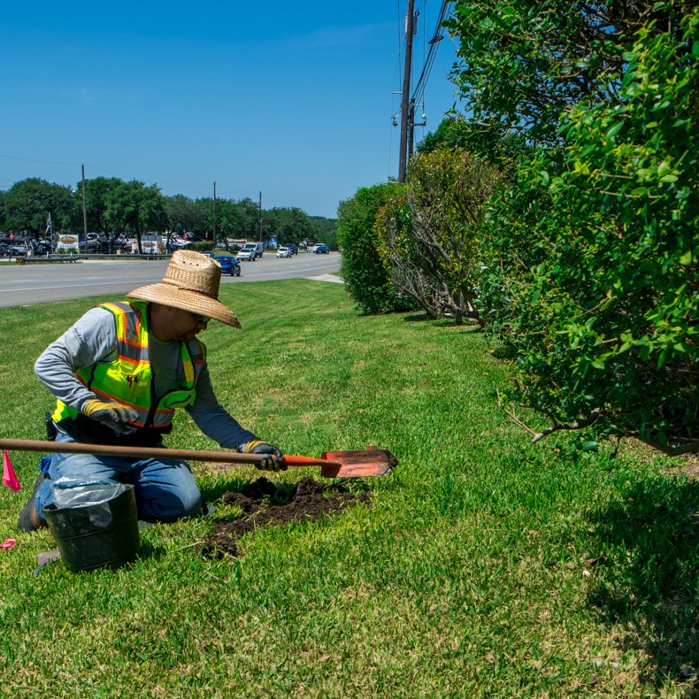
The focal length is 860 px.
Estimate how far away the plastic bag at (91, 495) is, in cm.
412.9
